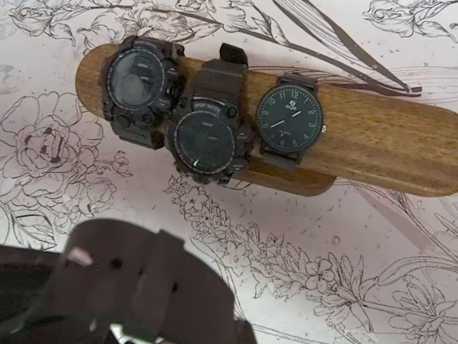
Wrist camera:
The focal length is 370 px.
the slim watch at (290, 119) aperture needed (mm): 39
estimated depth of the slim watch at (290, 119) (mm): 218
